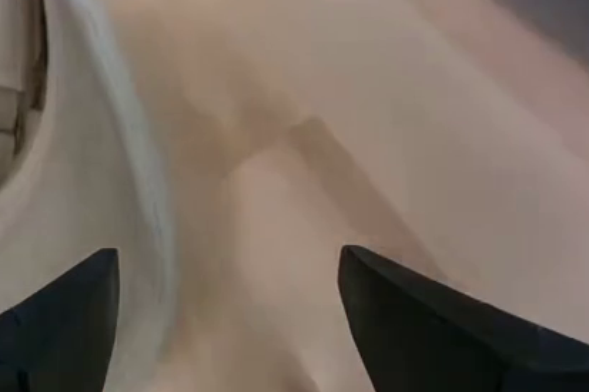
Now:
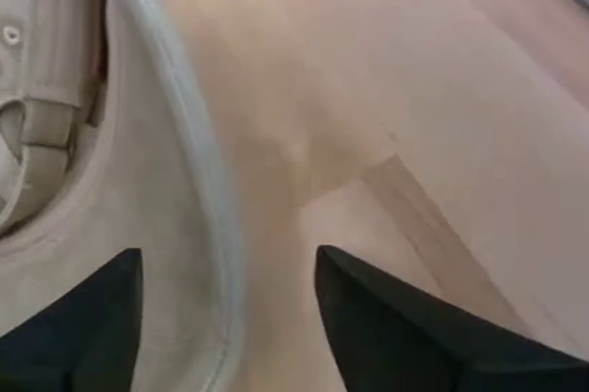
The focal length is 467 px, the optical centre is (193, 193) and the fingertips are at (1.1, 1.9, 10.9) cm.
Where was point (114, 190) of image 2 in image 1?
[58, 166]
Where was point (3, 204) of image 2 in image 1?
out of view
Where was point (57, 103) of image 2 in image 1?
[1, 87]
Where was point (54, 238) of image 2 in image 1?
[3, 217]
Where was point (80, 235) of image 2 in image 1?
[27, 212]
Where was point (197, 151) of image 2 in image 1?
[128, 128]
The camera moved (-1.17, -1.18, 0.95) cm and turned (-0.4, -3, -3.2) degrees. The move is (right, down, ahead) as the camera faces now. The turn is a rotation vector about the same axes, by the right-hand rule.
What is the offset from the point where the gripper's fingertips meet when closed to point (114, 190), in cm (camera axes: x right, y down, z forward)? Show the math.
Same point in image 1: (58, 166)
Lens distortion: small
Without the rotation = (58, 166) rotated by (0.4, 3, 3.2) degrees = (86, 156)
Parallax in y = 156 - 190 = -34 px
Pixels from centre = 156 - 193 = -37 px
Depth = (focal length × move down - pixels from centre × move ahead) / parallax = (467 × (-1.18) - (-37) × 0.95) / (-34) = (-551.06 - (-35.15)) / (-34) = -515.91 / (-34) = 15.2 cm
Right of the camera = (x - centre x) × depth / focal length = (114 - 193) × 15.2 / 467 = -2.6 cm
Down from the camera = (y - centre y) × depth / focal length = (190 - 193) × 15.2 / 467 = -0.1 cm
Offset = (right, down, depth) - fingertips = (-2.6, -0.1, 15.2) - (1.1, 1.9, 10.9) = (-3.7, -2.0, 4.3) cm
If I closed now, would that point be between the fingertips? no
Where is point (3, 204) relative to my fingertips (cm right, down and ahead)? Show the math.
Same point in image 1: out of view, so can't triangulate
Depth ≈ 17.0 cm
Right of the camera = (x - centre x) × depth / focal length = (3 - 193) × 17.0 / 467 = -6.9 cm
Down from the camera = (y - centre y) × depth / focal length = (204 - 193) × 17.0 / 467 = 0.4 cm
Offset = (right, down, depth) - fingertips = (-6.9, 0.4, 17.0) - (1.1, 1.9, 10.9) = (-8.0, -1.5, 6.1) cm
If I closed now, would that point be between the fingertips? no
